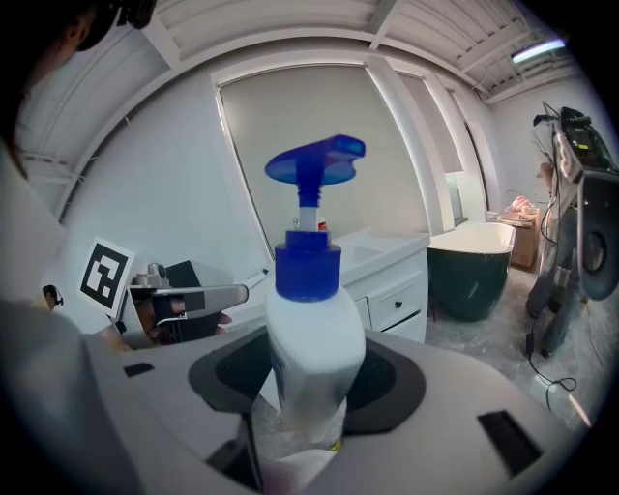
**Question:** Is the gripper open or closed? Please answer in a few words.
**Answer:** Partly open, around a bottle

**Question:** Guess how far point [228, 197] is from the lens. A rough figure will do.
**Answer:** 83cm.

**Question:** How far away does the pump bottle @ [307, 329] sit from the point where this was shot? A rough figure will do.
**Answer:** 7cm.

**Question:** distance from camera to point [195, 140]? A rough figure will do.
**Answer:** 72cm.

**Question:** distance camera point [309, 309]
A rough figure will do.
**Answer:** 8cm.

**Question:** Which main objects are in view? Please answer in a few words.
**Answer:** Pump bottle, bathtub, white cabinet, black-and-white marker, cardboard box

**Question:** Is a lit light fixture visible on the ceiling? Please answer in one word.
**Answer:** Yes

